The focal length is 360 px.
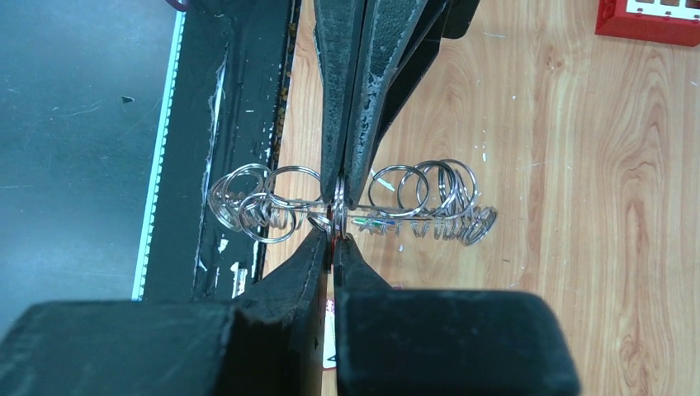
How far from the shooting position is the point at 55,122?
39.8 centimetres

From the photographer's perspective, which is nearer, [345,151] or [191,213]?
[345,151]

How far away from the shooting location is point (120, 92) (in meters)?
0.396

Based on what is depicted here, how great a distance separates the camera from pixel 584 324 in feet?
1.103

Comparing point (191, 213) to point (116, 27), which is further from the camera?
point (116, 27)

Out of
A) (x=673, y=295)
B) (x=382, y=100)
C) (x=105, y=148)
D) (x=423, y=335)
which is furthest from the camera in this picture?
(x=105, y=148)

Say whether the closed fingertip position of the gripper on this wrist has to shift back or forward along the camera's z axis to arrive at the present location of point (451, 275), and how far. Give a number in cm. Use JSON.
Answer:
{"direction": "forward", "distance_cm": 20.1}

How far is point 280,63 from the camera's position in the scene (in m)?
0.388

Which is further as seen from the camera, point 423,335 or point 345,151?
point 345,151

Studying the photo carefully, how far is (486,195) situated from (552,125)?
99 millimetres

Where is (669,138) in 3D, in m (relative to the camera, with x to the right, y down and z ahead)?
(0.321, -0.058, 0.348)

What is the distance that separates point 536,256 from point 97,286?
45.6 cm

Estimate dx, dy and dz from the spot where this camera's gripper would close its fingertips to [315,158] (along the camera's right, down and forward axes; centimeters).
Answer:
(-2.6, -5.7, 22.4)

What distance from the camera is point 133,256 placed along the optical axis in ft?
1.234

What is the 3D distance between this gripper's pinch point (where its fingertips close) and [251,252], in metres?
0.242

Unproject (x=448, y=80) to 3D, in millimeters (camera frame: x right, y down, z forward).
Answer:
(108, -122, 371)

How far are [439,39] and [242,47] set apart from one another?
311mm

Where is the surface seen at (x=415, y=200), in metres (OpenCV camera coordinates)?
(0.071, 0.005, 0.361)

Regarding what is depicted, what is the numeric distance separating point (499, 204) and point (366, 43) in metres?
0.303

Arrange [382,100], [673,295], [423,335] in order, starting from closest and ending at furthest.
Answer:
[423,335], [382,100], [673,295]

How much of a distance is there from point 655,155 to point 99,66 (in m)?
0.602

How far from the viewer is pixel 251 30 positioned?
0.393 metres

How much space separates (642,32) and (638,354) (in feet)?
1.028

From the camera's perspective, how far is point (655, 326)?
0.331m

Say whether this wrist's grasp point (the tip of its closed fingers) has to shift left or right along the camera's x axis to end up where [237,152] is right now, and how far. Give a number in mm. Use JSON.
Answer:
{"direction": "left", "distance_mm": 111}

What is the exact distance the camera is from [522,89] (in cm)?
36.5

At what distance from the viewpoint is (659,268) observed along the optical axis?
0.337 metres
